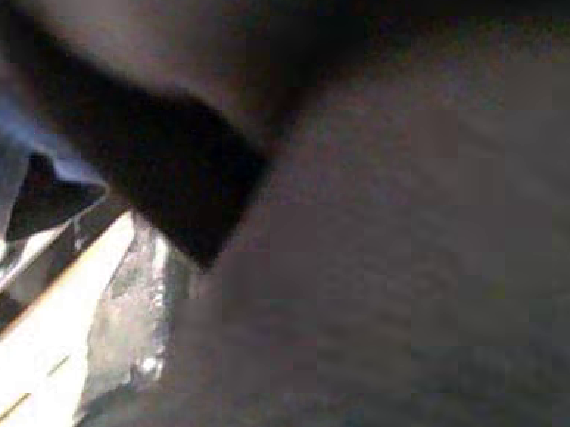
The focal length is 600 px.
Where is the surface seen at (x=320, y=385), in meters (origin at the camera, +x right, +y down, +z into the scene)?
(0.004, 0.018, 0.065)

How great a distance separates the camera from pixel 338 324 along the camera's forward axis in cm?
6.8

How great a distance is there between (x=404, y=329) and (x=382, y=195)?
17 millimetres

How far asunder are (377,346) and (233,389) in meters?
0.018

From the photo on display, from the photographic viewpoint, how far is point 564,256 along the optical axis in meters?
0.064

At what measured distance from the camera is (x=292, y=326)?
0.233 ft

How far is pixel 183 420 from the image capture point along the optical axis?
74mm

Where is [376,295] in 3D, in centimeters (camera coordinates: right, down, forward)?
(1.0, 0.9, 6.9)

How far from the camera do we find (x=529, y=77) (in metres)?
0.075

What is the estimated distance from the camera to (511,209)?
0.068m

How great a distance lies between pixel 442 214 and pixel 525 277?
0.036ft

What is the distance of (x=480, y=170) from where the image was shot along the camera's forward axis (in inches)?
2.81

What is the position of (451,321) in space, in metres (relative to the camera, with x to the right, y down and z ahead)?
(0.017, 0.011, 0.064)

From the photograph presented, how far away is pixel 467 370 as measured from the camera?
2.42 inches

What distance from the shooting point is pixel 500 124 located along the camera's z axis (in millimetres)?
73
